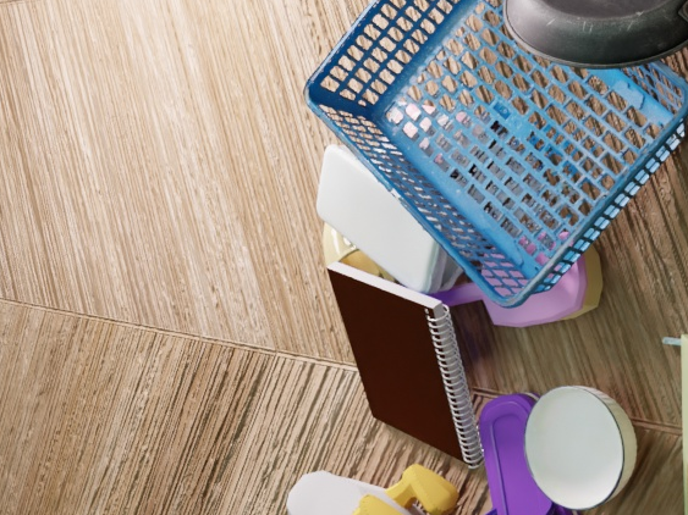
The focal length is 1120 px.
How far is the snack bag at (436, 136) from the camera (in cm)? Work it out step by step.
Opposite edges: (387, 120), (499, 134)
Actual size parallel to the image plane ≈ 12.3 cm
Size in pixels = sqrt((499 - 387)^2 + (134 - 120)^2) = 113 px
Distance = focal length * actual size / size in pixels = 1120 * 12.3 / 113 = 121.9 cm
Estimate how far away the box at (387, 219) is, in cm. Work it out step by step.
Opposite edges: (322, 157), (452, 286)
Actual size parallel to the image plane ≈ 19.1 cm
Size in pixels = sqrt((452 - 322)^2 + (286 - 157)^2) = 183 px
Distance = focal length * actual size / size in pixels = 1120 * 19.1 / 183 = 116.9 cm
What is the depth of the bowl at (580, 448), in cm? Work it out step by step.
Opposite edges: (580, 385), (580, 510)
Actual size parallel to the image plane ≈ 12.0 cm
Size in pixels = 510 - 385 = 125 px
Distance = focal length * actual size / size in pixels = 1120 * 12.0 / 125 = 107.5 cm
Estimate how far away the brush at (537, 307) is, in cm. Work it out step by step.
Opposite edges: (437, 298), (598, 256)
Actual size parallel to the image plane ≈ 17.1 cm
Size in pixels = sqrt((598 - 437)^2 + (298 - 256)^2) = 166 px
Distance = focal length * actual size / size in pixels = 1120 * 17.1 / 166 = 115.4 cm
